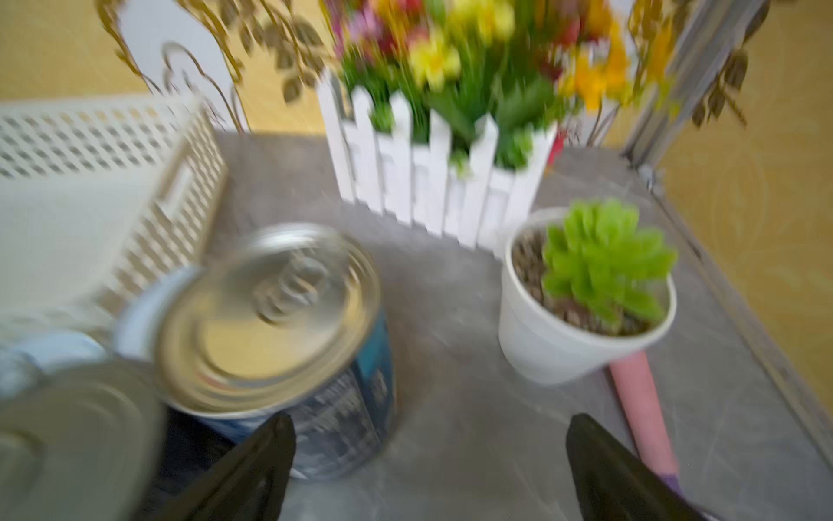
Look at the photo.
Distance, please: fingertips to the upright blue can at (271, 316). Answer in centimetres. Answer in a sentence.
The upright blue can at (271, 316) sits 6.5 centimeters from the gripper's fingertips.

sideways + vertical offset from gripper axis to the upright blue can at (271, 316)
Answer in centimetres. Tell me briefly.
It's 5.6 centimeters left and 2.4 centimeters up.

